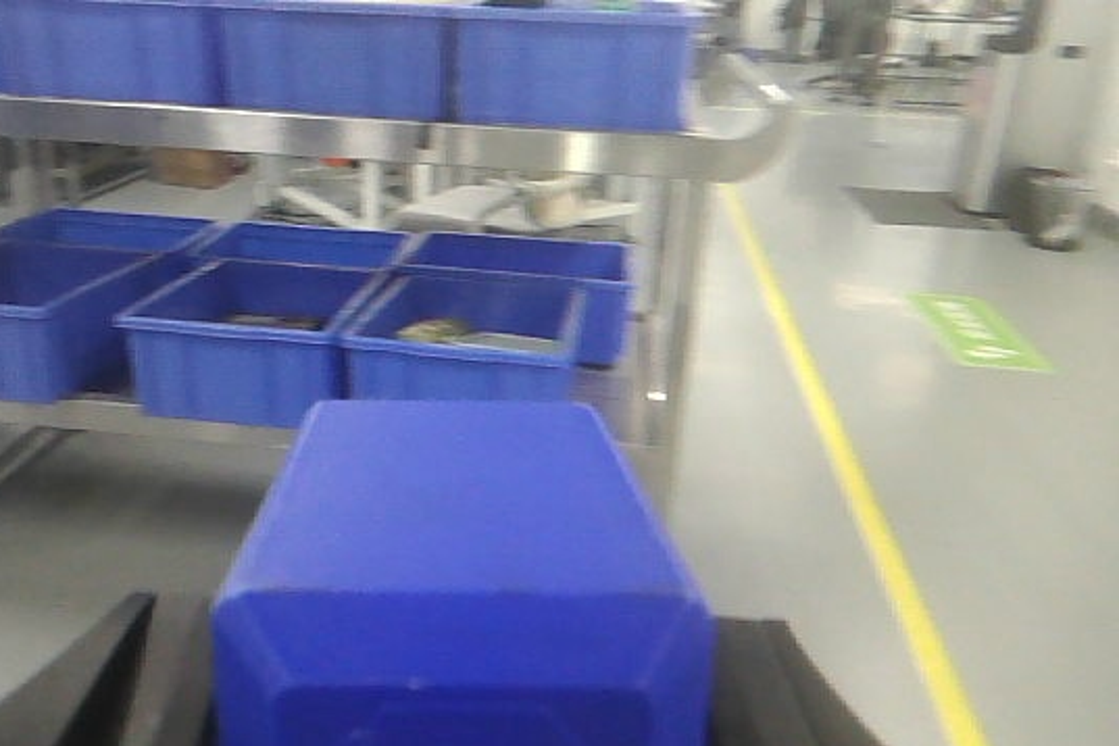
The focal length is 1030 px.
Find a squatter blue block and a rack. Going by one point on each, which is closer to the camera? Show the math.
Squatter blue block: at (463, 626), depth ≈ 8.7 cm
Rack: at (411, 142), depth ≈ 148.7 cm
Comparison: 8.7 < 148.7
Answer: squatter blue block
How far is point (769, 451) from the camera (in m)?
2.469
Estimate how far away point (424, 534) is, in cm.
9.9
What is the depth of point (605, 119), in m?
1.478
